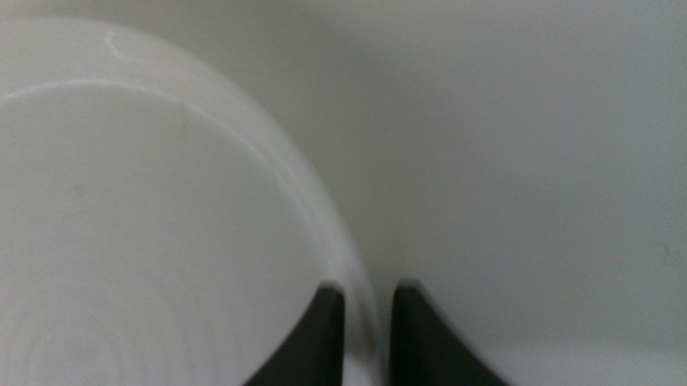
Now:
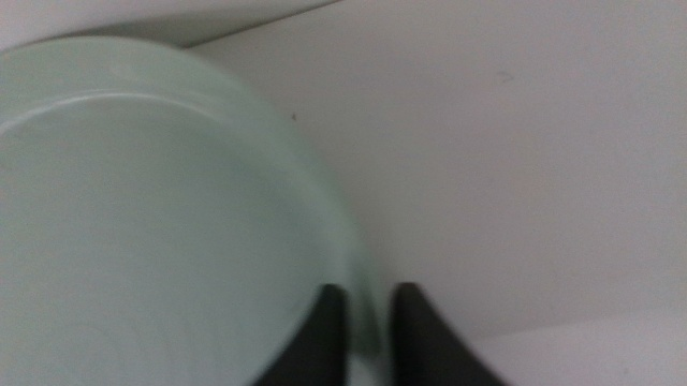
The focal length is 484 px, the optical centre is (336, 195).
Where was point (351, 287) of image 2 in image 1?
moved
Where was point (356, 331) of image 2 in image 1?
moved
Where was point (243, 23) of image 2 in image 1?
out of view
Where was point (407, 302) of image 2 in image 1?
on the gripper
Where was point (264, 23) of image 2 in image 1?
out of view
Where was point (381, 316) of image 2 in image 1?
moved
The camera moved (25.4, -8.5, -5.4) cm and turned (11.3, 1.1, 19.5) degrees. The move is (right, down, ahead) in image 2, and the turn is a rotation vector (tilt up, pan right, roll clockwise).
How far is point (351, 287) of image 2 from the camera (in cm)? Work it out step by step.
Match in image 1: it moved, so can't triangulate
Depth by eye ≈ 11.9 cm
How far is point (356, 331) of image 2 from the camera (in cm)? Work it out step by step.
Match in image 1: it moved, so can't triangulate
Depth by eye ≈ 11.5 cm
